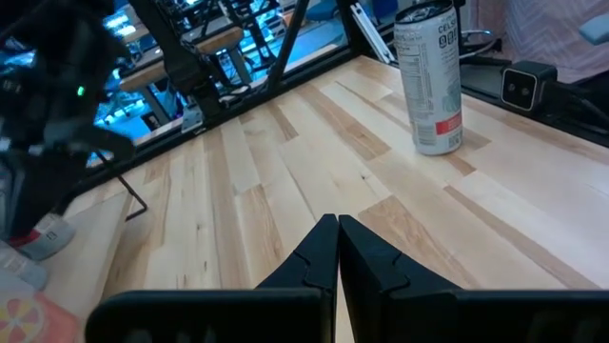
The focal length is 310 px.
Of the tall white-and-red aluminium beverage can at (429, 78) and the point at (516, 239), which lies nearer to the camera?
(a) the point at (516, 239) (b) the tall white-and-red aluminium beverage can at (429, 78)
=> a
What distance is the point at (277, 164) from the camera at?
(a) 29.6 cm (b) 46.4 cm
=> b
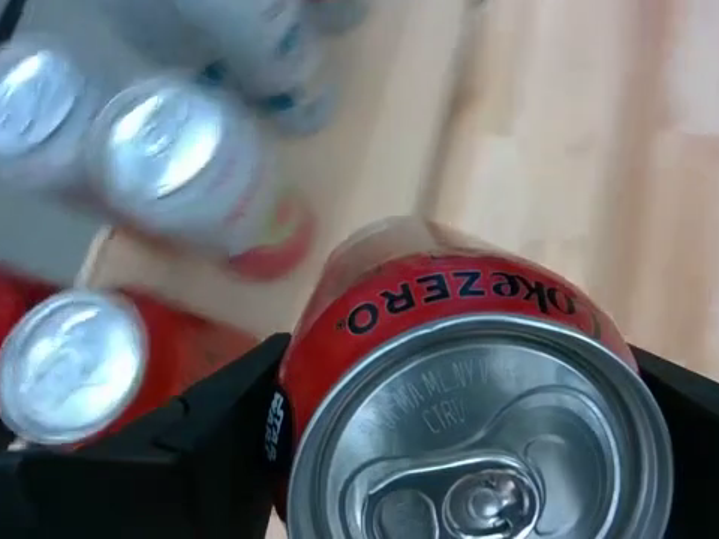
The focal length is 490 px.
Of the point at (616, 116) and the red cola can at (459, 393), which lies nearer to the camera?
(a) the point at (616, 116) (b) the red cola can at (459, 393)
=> b
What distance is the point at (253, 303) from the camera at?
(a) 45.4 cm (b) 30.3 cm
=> b
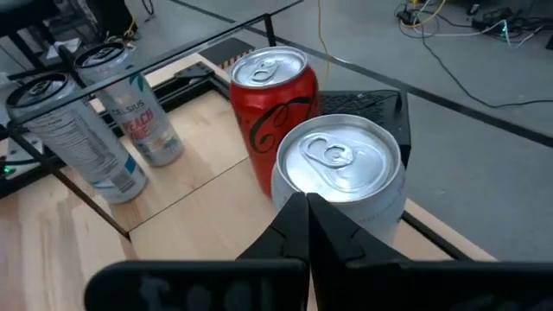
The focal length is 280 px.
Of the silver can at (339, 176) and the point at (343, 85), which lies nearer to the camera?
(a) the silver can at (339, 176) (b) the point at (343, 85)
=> a
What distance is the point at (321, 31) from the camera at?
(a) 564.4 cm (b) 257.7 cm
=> b
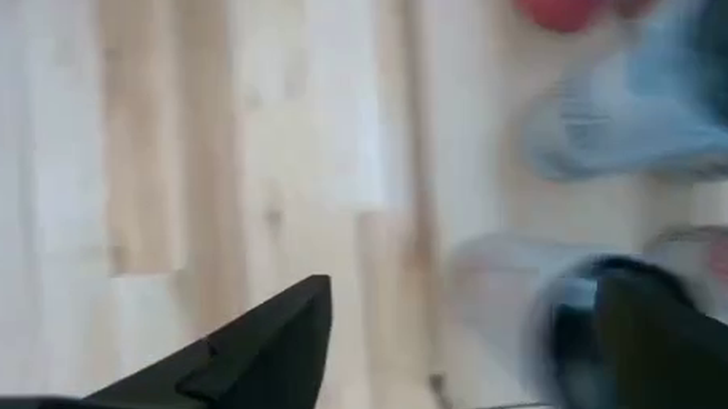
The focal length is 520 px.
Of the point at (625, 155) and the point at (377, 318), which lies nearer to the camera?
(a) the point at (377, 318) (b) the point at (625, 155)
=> b
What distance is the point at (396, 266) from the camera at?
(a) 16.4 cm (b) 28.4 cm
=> b
